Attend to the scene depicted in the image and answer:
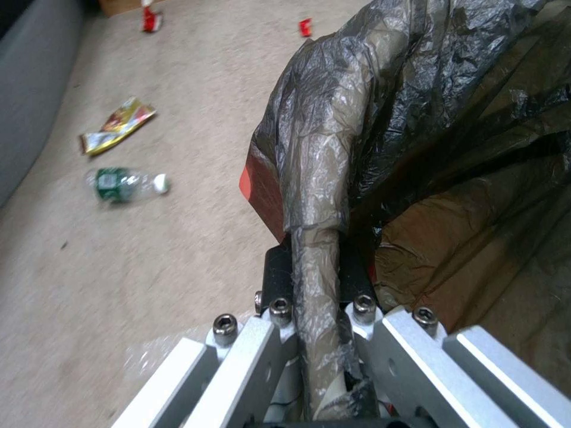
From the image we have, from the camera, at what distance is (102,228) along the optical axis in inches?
24.82

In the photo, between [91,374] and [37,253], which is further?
[37,253]

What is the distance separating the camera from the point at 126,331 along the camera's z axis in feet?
1.681

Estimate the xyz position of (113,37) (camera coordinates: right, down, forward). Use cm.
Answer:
(-65.4, -51.3, 110.2)

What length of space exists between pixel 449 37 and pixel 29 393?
2.206 feet

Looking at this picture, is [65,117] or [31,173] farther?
[65,117]

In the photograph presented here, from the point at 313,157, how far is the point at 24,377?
631mm

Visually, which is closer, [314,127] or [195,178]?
[314,127]

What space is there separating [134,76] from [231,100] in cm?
37.5

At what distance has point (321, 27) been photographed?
3.086ft

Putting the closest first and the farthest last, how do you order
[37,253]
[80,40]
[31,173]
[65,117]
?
1. [37,253]
2. [31,173]
3. [65,117]
4. [80,40]

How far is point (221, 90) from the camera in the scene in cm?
85.3

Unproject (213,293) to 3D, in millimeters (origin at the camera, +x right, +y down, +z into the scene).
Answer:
(-128, 103, 524)

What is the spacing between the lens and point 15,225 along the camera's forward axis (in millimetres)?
664

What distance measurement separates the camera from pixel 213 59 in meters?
0.942

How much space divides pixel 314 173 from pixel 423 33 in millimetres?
75

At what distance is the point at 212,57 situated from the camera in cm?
94.7

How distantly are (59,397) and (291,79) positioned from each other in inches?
22.29

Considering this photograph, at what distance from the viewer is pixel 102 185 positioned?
632 mm

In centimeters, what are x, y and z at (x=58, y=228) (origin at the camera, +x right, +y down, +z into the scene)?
(-50.1, 1.9, 64.0)

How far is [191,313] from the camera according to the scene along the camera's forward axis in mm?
512

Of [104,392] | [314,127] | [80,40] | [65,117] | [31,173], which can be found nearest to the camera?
[314,127]

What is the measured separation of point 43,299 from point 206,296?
0.333 metres
